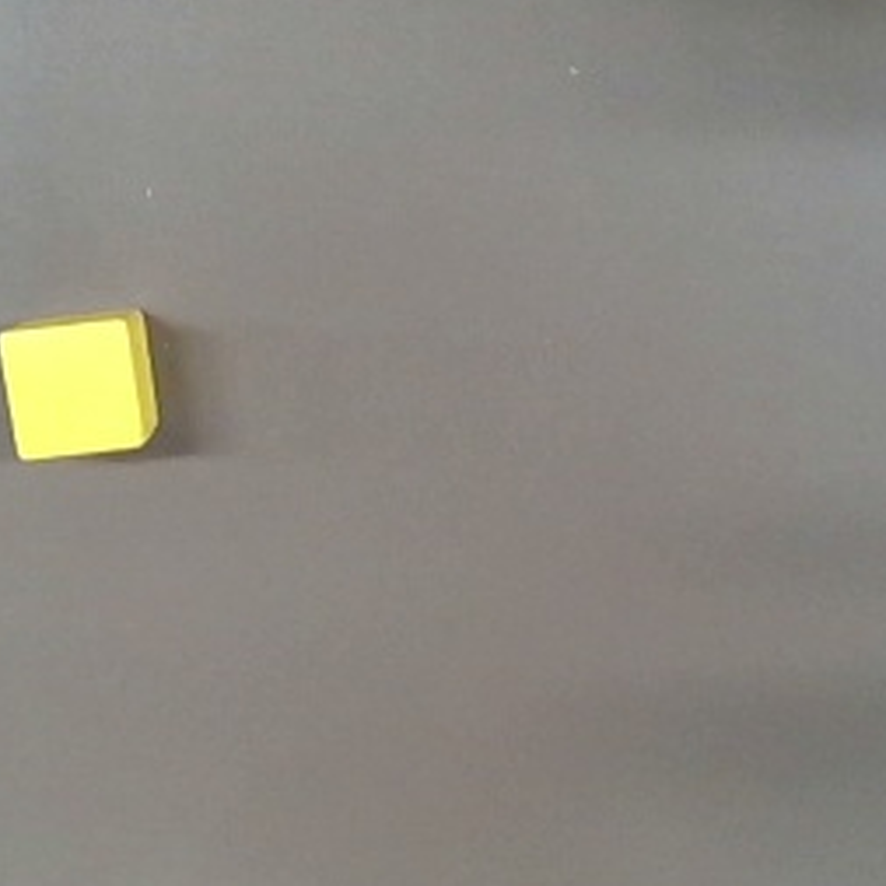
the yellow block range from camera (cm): 51.8
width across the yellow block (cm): 5.5
